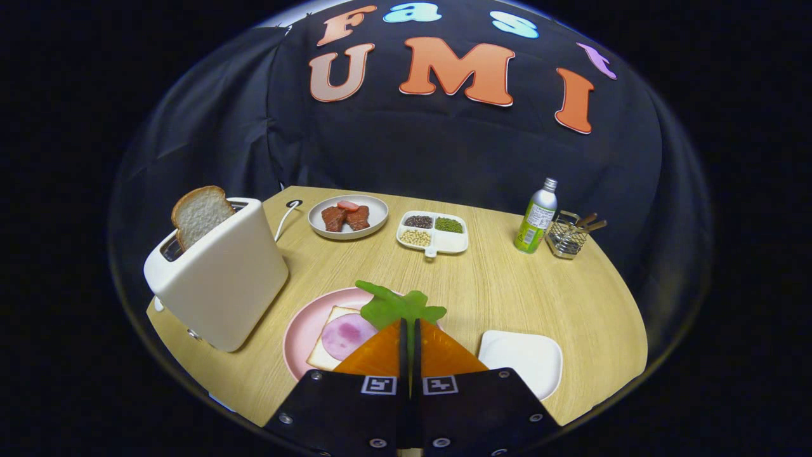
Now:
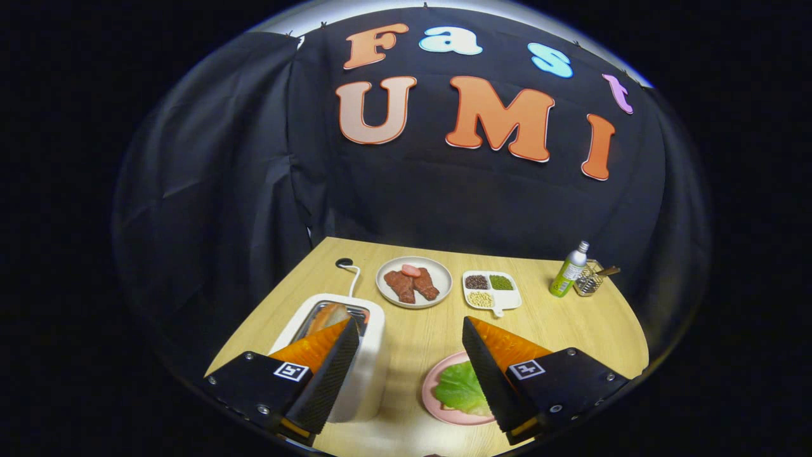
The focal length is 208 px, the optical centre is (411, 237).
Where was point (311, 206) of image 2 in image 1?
[283, 162]
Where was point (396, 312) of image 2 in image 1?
[317, 242]
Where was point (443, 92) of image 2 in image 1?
[400, 52]
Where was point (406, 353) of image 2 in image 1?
[306, 283]
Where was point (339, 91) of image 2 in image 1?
[311, 63]
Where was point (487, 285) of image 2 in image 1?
[430, 226]
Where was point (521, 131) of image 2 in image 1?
[477, 78]
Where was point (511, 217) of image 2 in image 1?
[475, 164]
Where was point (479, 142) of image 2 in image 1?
[432, 88]
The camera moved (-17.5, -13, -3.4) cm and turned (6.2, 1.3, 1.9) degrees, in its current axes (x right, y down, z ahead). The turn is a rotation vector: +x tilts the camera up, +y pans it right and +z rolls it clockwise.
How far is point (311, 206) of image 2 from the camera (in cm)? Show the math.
In image 1: (283, 162)
Lens distortion: too large to triangulate
Depth by eye ≈ 84.2 cm
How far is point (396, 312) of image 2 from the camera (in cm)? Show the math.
In image 1: (317, 242)
Lens distortion: too large to triangulate
Depth by eye ≈ 44.5 cm
